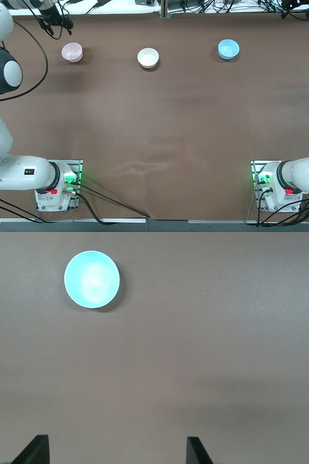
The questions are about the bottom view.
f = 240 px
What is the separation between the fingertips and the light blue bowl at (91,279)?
about 17.7 inches
